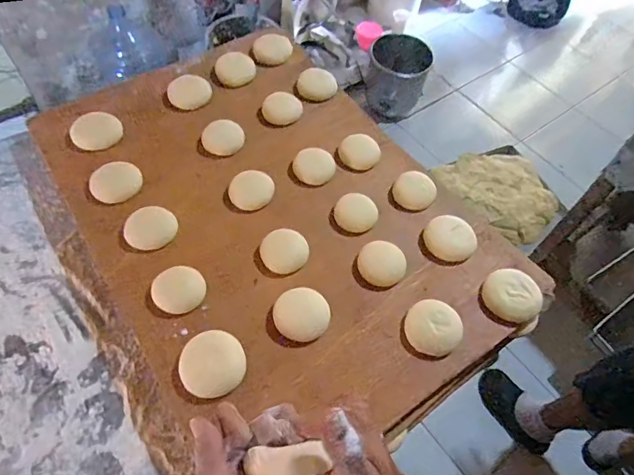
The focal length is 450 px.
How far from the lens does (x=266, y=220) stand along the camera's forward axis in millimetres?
566

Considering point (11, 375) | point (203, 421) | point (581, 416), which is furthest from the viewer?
point (581, 416)

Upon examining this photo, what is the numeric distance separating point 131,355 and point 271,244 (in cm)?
20.3

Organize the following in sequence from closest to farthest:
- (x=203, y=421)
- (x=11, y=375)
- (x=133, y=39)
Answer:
(x=203, y=421)
(x=11, y=375)
(x=133, y=39)

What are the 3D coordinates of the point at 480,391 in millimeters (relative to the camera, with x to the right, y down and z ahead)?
(490, 459, 1355)

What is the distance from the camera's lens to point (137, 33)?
1.794 metres

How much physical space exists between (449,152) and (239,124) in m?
1.478

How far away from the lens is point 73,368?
50.7 cm

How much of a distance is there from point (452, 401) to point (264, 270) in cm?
102.1

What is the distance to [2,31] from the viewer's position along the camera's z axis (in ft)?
5.512

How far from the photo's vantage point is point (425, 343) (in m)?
0.482

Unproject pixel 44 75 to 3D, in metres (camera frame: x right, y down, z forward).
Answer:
(-1.072, -0.636, 1.783)

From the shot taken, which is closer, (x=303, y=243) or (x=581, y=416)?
(x=303, y=243)

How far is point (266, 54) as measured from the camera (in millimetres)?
729

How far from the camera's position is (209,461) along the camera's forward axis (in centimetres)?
32.1

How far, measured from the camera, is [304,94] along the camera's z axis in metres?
0.694

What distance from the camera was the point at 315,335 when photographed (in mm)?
489

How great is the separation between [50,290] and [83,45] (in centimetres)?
154.2

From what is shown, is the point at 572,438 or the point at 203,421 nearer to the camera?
the point at 203,421

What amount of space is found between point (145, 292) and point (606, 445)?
1.312 meters

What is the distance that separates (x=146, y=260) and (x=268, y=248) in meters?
0.140

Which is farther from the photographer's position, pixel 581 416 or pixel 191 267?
pixel 581 416

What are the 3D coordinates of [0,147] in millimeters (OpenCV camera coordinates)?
(-465, -132, 665)
